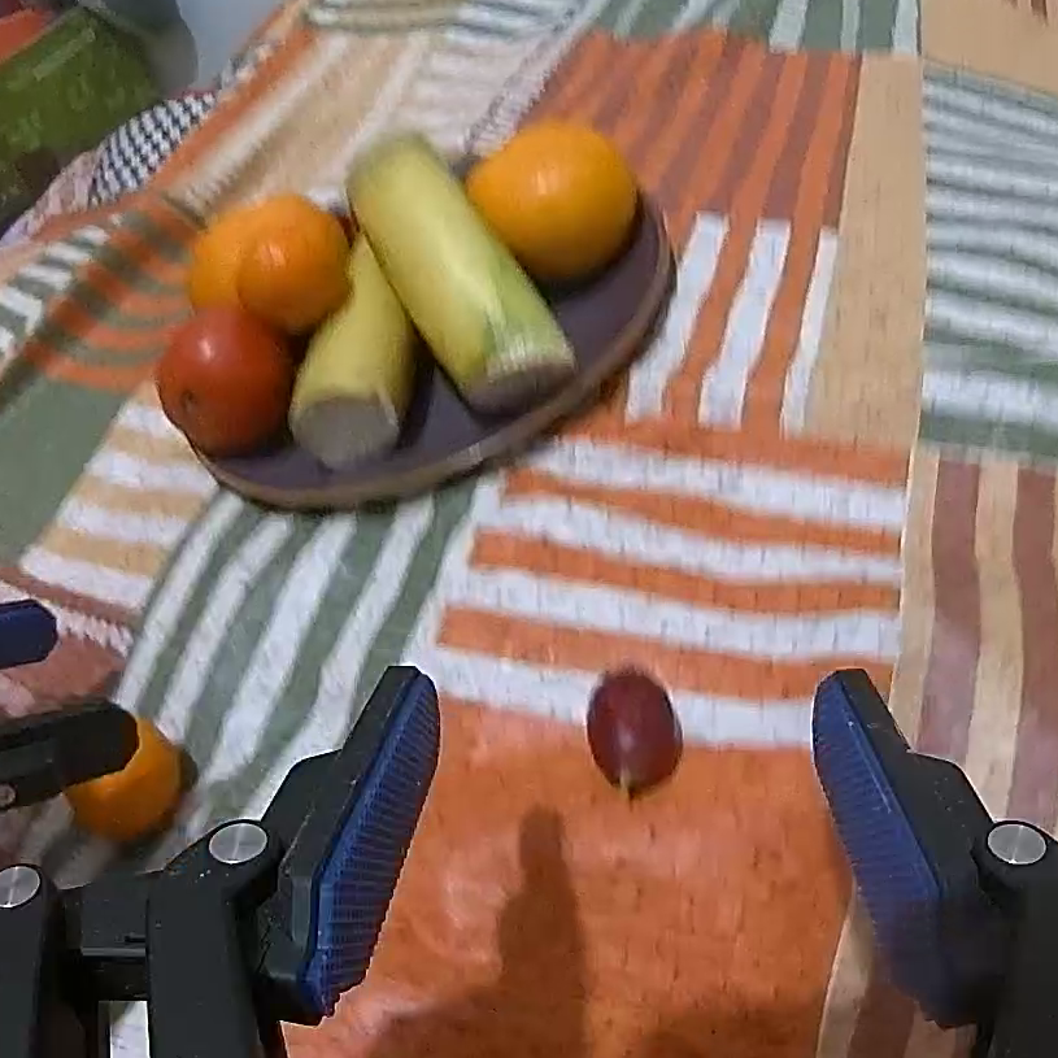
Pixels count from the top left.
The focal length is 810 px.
Operator: Can I get the width of the small dark red fruit? Measure in centimeters. Round it. Use a full sentence.
Robot: Side to side, the width of the small dark red fruit is about 2 centimeters.
Operator: From where this photo was taken, how far away is the plate? Measure in centimeters. Round it. Use a full sentence.
Robot: In this image, the depth of the plate is roughly 25 centimeters.
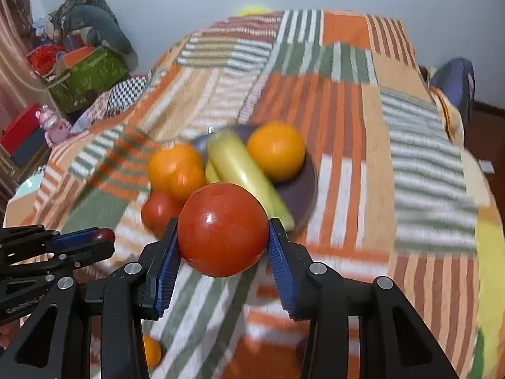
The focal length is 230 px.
Operator: Can I get the width of the big red tomato? Measure in centimeters. Round it. Use a full sentence.
Robot: Side to side, the width of the big red tomato is about 4 centimeters.
Operator: From where this photo was taken, how far away is the small orange? Measure in centimeters. Round it. Use a full sentence.
Robot: In this image, the depth of the small orange is roughly 14 centimeters.
